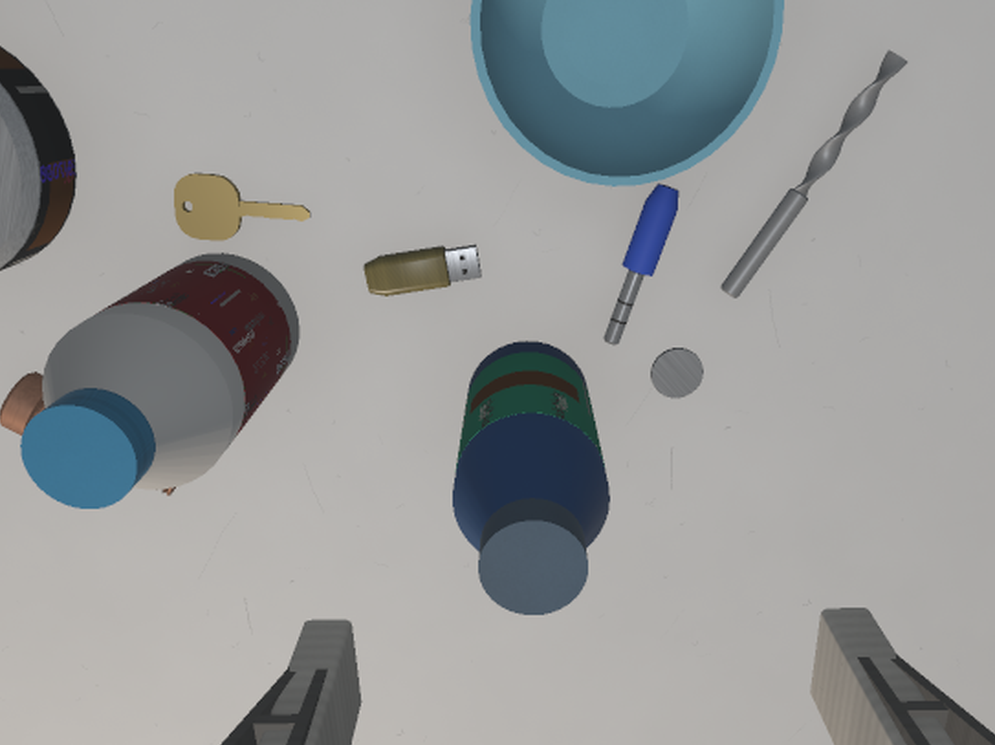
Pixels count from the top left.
* **the key offset from gripper (L/R):** 4.8 inches to the left.
* **required TCP move to reach the plug at pixel (644,253):** 1.3 inches to the right, then 1.5 inches up, then 7.4 inches forward.
* **lateral gap from the fingertips to the bottle at pixel (530,476):** 0.4 inches to the left.
* **Up/down to aim the fingers at the plug at pixel (422,269) (camera frame):** Up.
* **required vertical fingertip shift to the bottle at pixel (160,381), wrist frame:** 0.8 inches up.
